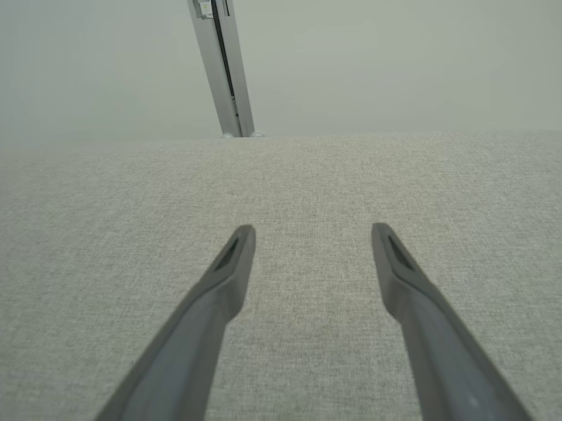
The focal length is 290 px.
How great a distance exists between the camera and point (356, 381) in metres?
0.13

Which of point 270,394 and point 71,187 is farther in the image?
point 71,187

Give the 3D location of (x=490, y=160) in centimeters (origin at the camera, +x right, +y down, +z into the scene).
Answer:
(20.1, -4.8, 26.1)

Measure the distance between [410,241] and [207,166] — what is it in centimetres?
20.5

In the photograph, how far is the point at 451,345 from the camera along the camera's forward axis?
60mm

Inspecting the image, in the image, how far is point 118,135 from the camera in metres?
0.71

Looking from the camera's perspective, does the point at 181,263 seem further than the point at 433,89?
No

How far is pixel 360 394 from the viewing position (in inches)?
4.92

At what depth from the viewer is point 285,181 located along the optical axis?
26.0 centimetres

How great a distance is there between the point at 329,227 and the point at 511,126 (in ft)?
2.06

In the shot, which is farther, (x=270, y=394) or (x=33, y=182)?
(x=33, y=182)

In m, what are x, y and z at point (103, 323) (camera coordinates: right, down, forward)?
(-0.099, 0.063, 0.167)

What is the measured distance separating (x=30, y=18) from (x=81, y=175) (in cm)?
51.3

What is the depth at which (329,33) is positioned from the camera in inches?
20.62

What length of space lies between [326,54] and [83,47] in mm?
489

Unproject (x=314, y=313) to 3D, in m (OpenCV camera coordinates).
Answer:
(0.018, 0.056, 0.156)

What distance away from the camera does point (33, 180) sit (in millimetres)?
315

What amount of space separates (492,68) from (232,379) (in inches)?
26.62

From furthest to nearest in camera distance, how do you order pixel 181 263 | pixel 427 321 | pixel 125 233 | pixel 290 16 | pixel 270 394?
pixel 290 16, pixel 125 233, pixel 181 263, pixel 270 394, pixel 427 321

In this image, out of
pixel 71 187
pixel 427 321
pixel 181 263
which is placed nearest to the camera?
pixel 427 321

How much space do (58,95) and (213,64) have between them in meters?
0.37

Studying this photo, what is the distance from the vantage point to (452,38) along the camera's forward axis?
19.67 inches

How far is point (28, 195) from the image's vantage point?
29.0 centimetres
